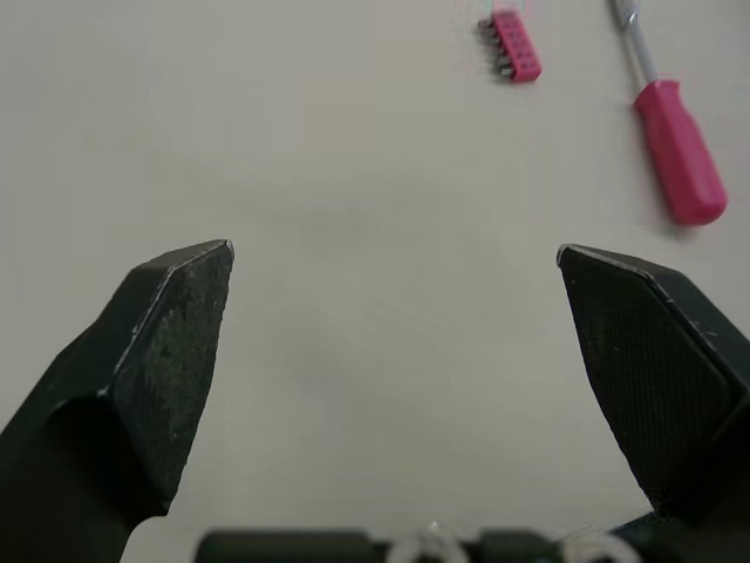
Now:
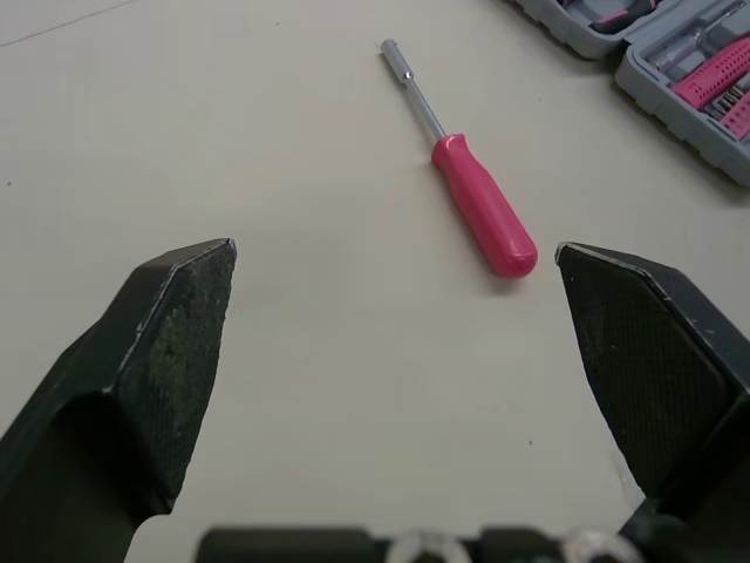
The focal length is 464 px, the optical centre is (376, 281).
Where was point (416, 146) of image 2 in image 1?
[622, 88]
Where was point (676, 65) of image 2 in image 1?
out of view
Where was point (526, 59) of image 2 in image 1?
out of view
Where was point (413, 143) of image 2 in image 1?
[618, 85]
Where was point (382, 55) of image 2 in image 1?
out of view
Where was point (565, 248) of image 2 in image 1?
on the gripper
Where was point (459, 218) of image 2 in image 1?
[649, 163]
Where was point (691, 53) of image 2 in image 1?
out of view
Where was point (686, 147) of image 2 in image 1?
out of view
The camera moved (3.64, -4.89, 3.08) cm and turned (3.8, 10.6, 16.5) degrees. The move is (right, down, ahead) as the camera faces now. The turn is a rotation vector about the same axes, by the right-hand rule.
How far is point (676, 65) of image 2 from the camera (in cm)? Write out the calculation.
Match in image 1: out of view, so can't triangulate
Estimated depth ≈ 32.7 cm
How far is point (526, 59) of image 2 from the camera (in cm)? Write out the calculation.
Match in image 1: out of view, so can't triangulate
Estimated depth ≈ 33.3 cm
